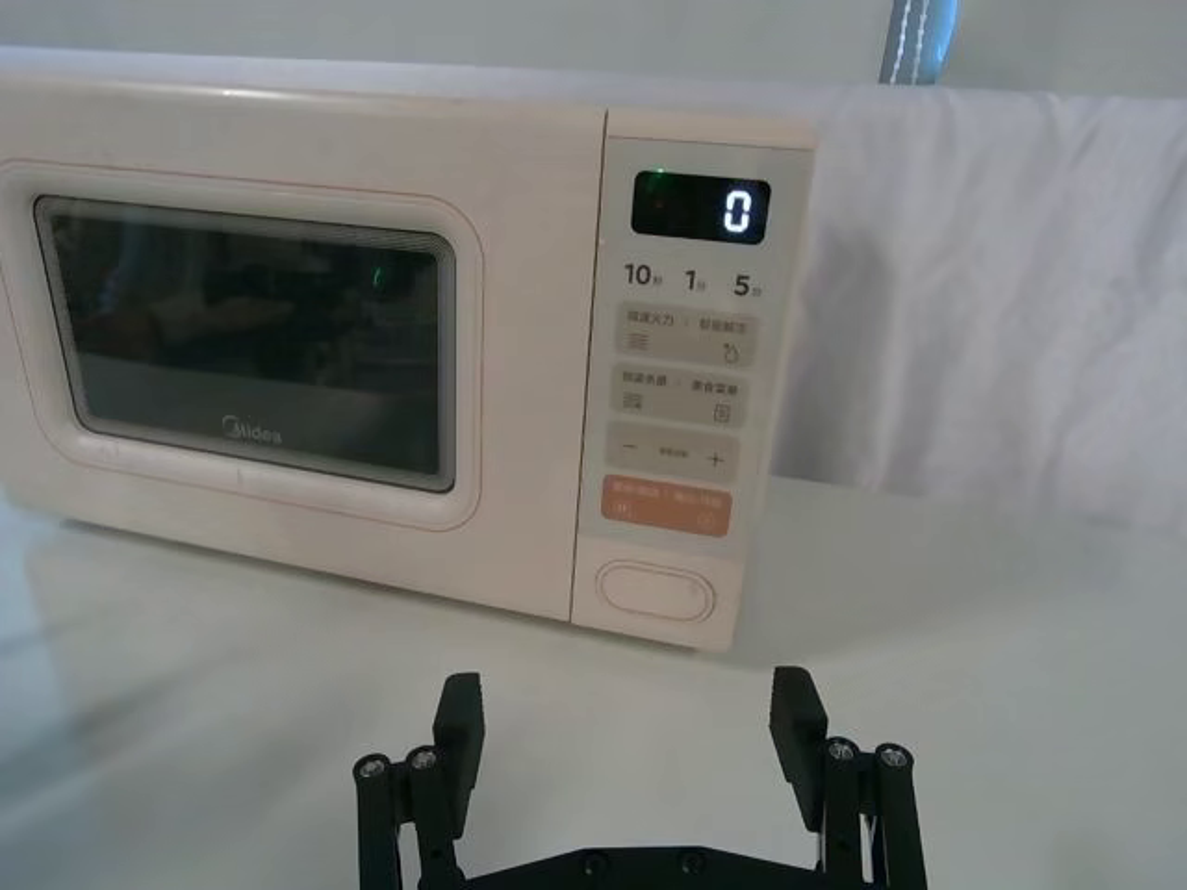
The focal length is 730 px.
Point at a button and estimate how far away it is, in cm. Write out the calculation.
Position in the image: (674, 594)
Endpoints: (598, 583), (712, 600)
Size in the image = sqrt((712 - 598)^2 + (600 - 583)^2) = 115 px
Physical size: about 5.5 cm
Distance from the camera = focal length * physical size / size in the image = 730 * 5.5 / 115 = 34.9 cm
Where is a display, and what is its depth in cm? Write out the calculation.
Position in the image: (677, 204)
Endpoints: (634, 199), (767, 214)
Size in the image = sqrt((767 - 634)^2 + (214 - 199)^2) = 134 px
Physical size: about 5.2 cm
Distance from the camera = focal length * physical size / size in the image = 730 * 5.2 / 134 = 28.3 cm
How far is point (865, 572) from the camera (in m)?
0.47
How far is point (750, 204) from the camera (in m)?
0.28
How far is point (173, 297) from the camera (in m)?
0.36
